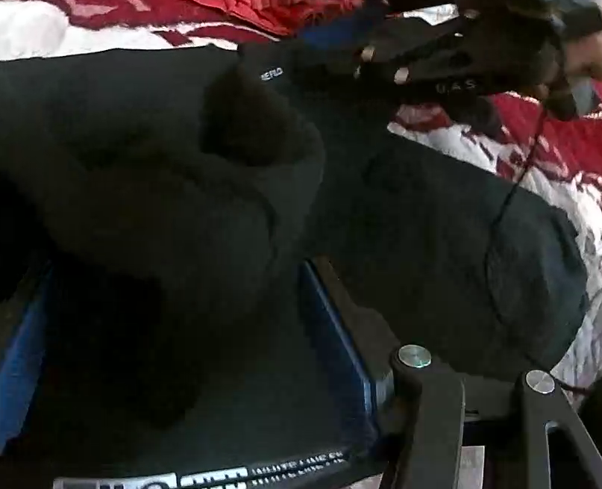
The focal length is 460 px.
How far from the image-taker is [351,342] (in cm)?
9.3

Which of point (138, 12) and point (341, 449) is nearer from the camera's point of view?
point (341, 449)

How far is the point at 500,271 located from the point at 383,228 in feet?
0.360

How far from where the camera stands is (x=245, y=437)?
179 mm

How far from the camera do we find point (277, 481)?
179 millimetres

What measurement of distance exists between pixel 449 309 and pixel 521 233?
0.394 ft

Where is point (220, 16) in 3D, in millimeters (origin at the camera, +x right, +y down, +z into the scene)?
(-50, -152, 277)

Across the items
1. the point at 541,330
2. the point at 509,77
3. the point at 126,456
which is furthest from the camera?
the point at 541,330

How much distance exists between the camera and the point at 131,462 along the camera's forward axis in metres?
0.144

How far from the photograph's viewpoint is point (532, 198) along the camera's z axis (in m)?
0.374

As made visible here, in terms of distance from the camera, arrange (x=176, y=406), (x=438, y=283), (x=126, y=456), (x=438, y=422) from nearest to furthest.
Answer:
1. (x=438, y=422)
2. (x=126, y=456)
3. (x=176, y=406)
4. (x=438, y=283)

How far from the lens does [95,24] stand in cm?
21.4

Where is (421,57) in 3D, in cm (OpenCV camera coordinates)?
(6.5, -9.0, 21.5)

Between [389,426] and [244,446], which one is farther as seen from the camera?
[244,446]

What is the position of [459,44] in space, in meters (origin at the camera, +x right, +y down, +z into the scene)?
(0.085, -0.094, 0.207)

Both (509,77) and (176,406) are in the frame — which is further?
(509,77)

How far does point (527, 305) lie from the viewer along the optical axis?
309mm

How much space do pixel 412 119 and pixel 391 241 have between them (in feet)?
0.446

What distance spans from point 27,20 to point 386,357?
0.747 ft

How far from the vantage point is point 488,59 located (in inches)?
7.80

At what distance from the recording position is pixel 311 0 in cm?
32.8

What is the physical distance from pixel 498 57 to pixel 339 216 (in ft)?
0.381

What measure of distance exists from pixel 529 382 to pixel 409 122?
0.292 m
